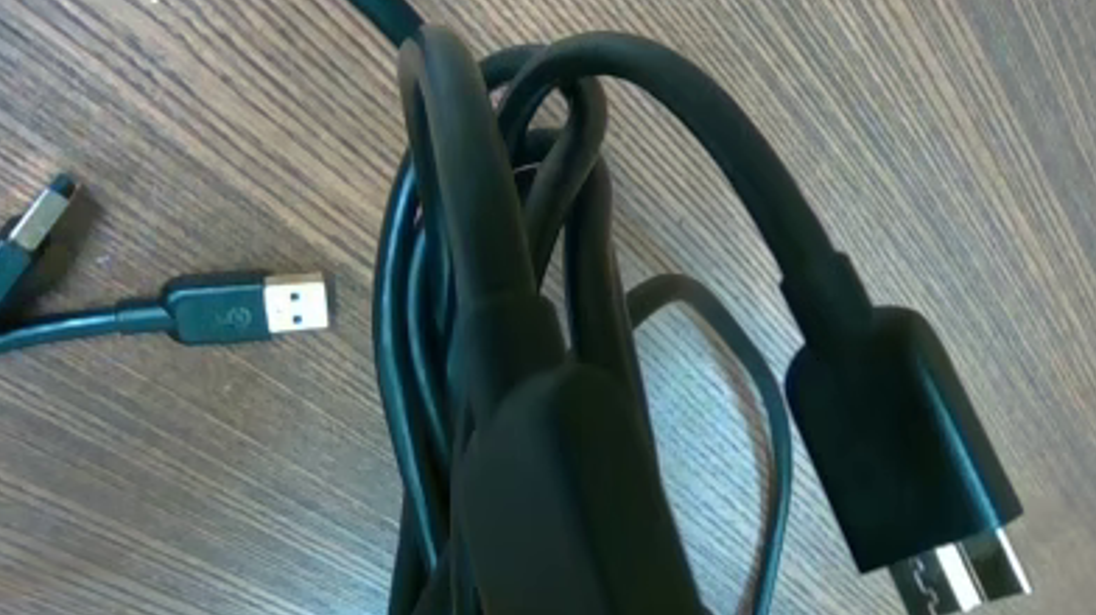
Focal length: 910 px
(1) How wide does the hand have to open to take the chunky black plug at <918, 487>, in metres?
Solution: 0.016 metres.
(2) Roughly how long would you say the chunky black plug at <918, 487> is, in metres?
Solution: 0.029 metres.
(3) Quick one: depth of the chunky black plug at <918, 487>, in metres?
Solution: 0.083 metres.
